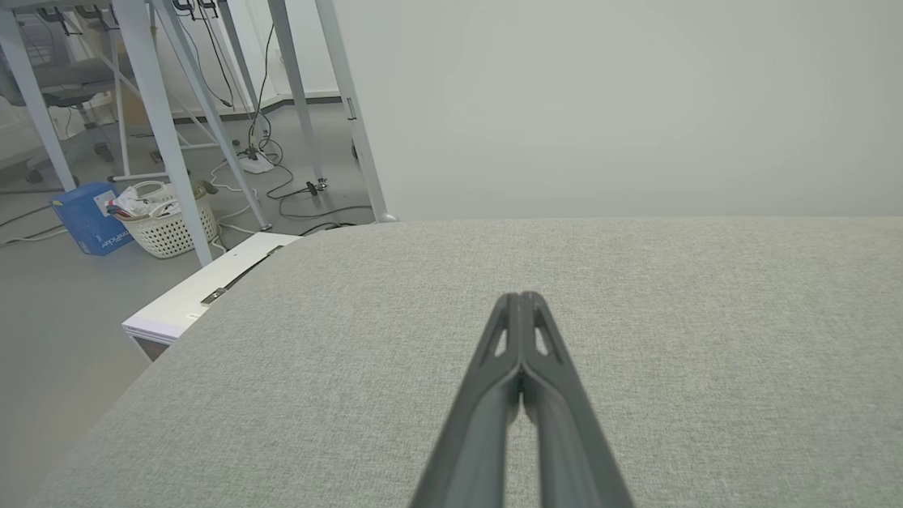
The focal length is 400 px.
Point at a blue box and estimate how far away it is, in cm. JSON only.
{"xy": [100, 233], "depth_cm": 126.2}
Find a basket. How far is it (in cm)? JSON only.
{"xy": [158, 232], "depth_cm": 117.1}
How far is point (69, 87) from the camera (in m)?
1.724
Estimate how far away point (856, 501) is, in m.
0.190
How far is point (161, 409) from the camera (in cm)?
27.9
